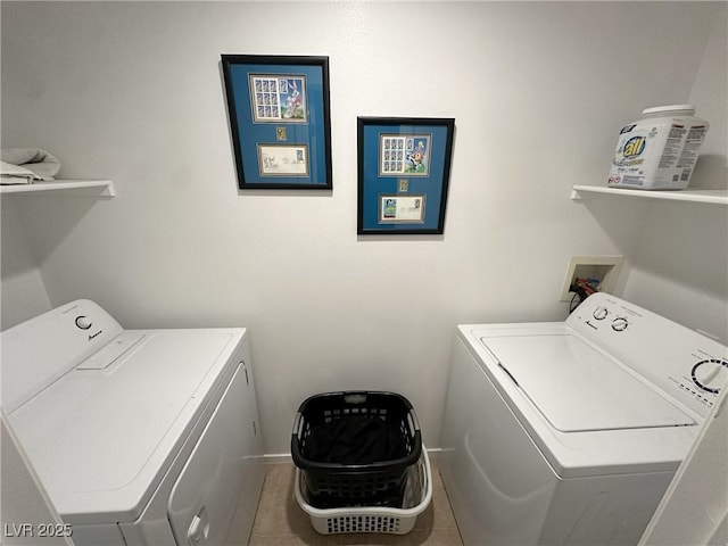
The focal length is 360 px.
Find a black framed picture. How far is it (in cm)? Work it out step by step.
Position in the image: (279, 121)
Endpoints: (266, 56), (294, 188)
Size in the image = sqrt((294 - 266)^2 + (188 - 56)^2) = 135 px
Physical size: about 42.6 cm
Depth = focal length * physical size / size in the image = 360 * 42.6 / 135 = 113.6 cm
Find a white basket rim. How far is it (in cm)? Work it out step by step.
Position in the image: (370, 509)
Endpoints: (300, 506), (431, 493)
Size in the image = sqrt((431 - 300)^2 + (506 - 493)^2) = 132 px
Physical size: about 46.3 cm
Depth = focal length * physical size / size in the image = 360 * 46.3 / 132 = 126.3 cm
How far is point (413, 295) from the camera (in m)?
1.422
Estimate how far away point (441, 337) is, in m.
1.492
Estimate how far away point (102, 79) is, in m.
1.108
